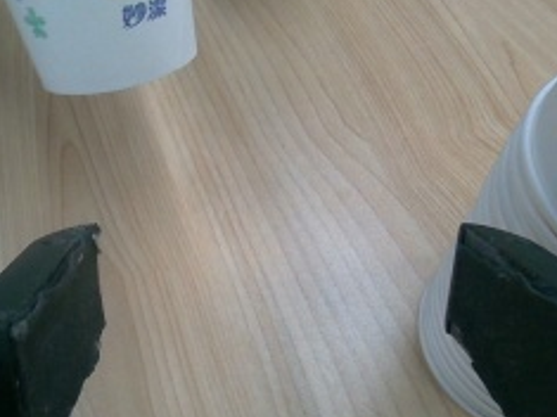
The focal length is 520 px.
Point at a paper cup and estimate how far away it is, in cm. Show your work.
Pixel: (100, 5)
Edge pixels: (15, 20), (193, 20)
Size in pixels = 193 - 15 = 178 px
Real size ~ 5.4 cm
Depth = focal length * real size / size in pixels = 520 * 5.4 / 178 = 15.8 cm
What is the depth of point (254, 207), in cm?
22.1
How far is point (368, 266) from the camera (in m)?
0.202
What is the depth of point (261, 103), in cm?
25.2
